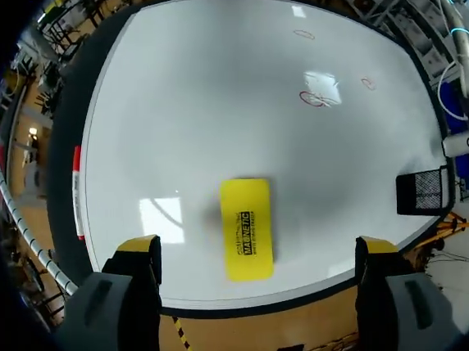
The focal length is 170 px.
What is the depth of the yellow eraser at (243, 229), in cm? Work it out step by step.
Actual size ≈ 4.6 cm
Opposite edges: (223, 231), (270, 228)
Size in the image = √((270 − 223)² + (231 − 228)²) = 47 px
Depth = focal length × actual size ÷ size in the image = 170 × 4.6 ÷ 47 = 16.6 cm
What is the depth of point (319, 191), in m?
0.21
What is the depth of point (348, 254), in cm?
20.1
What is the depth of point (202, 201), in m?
0.18
